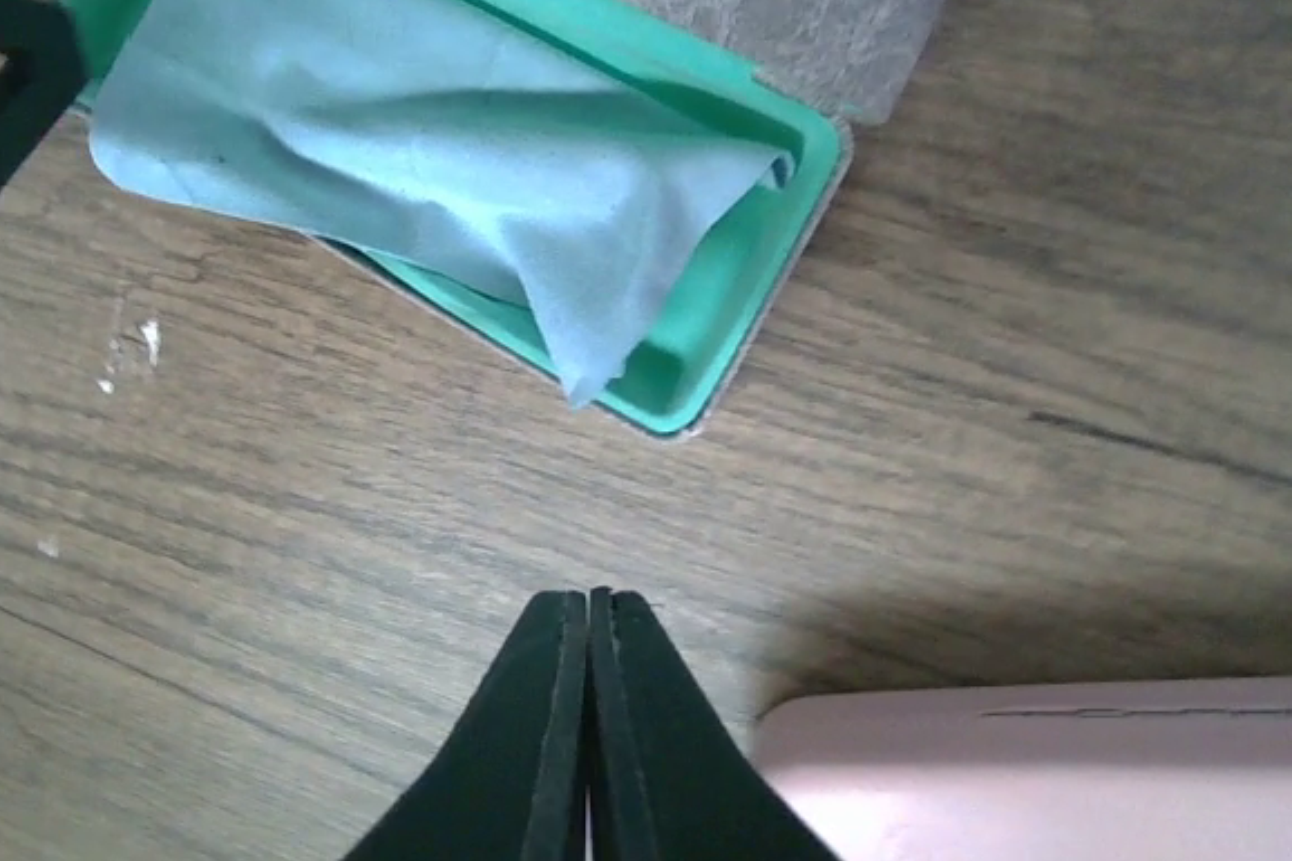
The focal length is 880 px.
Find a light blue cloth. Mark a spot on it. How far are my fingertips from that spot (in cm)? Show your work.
Where the fingertips would meet: at (586, 643), depth ≈ 9.5 cm
Light blue cloth: at (305, 88), depth ≈ 17.9 cm
Forward = object depth - fingertip depth = 17.9 - 9.5 = 8.4 cm
Right of the fingertips ≈ -5.7 cm
Down from the fingertips ≈ -8.4 cm
Total distance = √(forward² + right² + down²) = √(8.4² + (-5.7)² + (-8.4)²) = 13.2 cm
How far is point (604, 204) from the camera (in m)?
0.16
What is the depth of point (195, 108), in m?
0.18
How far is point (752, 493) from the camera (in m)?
0.17
